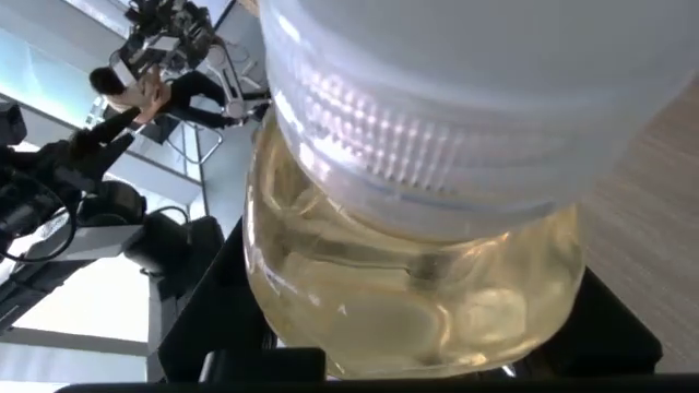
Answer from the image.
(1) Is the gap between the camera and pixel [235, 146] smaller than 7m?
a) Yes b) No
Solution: a)
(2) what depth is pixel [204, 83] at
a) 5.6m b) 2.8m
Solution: b)
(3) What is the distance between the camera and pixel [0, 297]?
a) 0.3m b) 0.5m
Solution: b)
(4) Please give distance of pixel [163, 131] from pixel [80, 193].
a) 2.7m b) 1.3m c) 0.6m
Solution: a)
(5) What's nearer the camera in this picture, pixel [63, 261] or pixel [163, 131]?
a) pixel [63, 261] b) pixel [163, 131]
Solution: a)
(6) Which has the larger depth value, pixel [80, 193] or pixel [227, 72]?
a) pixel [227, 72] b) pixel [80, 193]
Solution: a)
